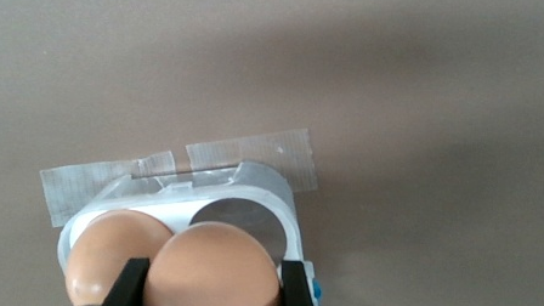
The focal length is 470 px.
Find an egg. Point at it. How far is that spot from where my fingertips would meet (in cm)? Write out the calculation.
Where the fingertips would meet: pixel (217, 285), depth ≈ 16.4 cm
Egg: pixel (119, 234), depth ≈ 17.9 cm
Forward = object depth - fingertip depth = 17.9 - 16.4 = 1.5 cm
Right of the fingertips ≈ -3.8 cm
Down from the fingertips ≈ -1.4 cm
Distance = √(forward² + right² + down²) = √(1.5² + (-3.8)² + (-1.4)²) = 4.3 cm
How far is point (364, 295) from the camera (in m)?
0.23
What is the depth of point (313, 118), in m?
0.21
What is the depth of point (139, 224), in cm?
18.5
